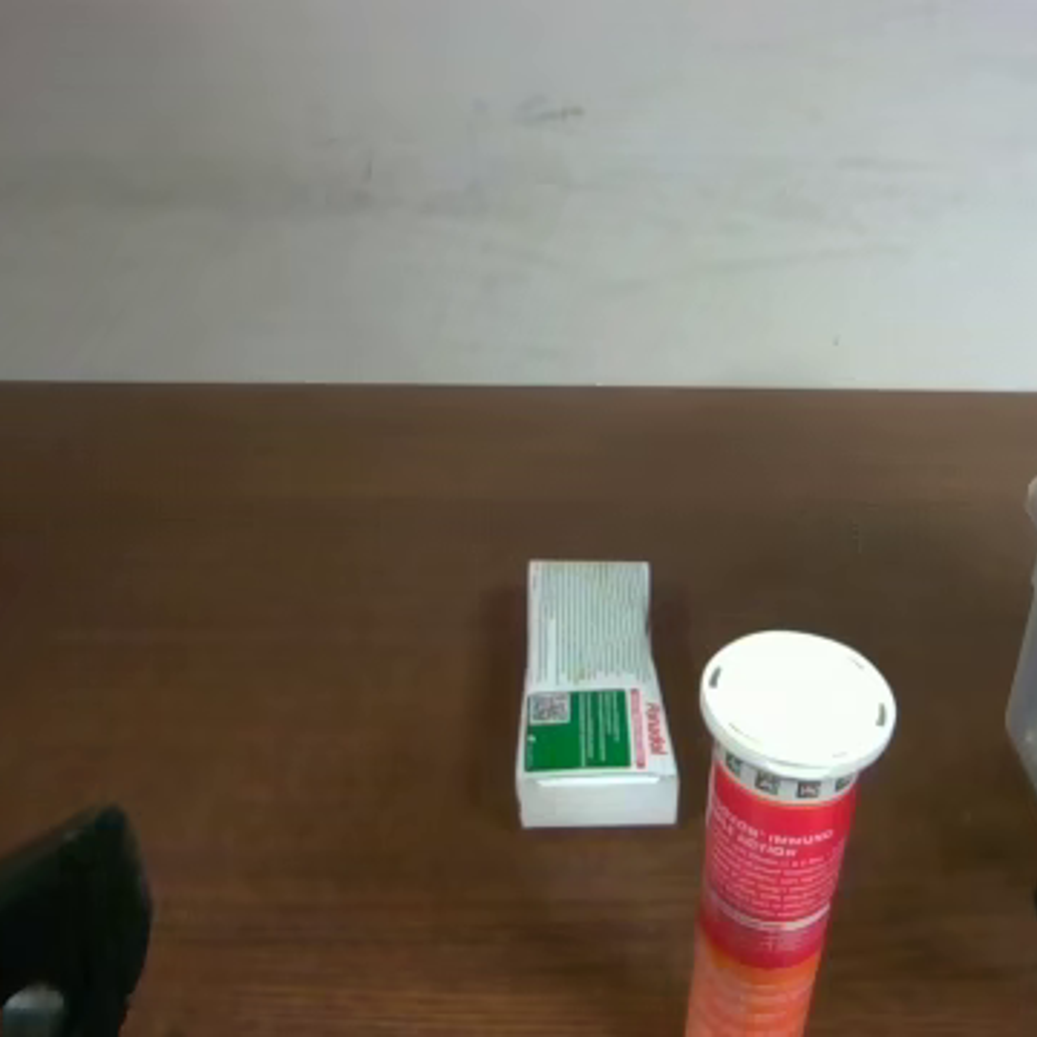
(1) Depth to the white cap seen at (796,695), please. (in millimetres) A rough figure will do. Number only.
Solution: 163
(2) Before the grasp: does the white cap seen at (796,695) fit within a 70 mm grip aperture?
Solution: Yes
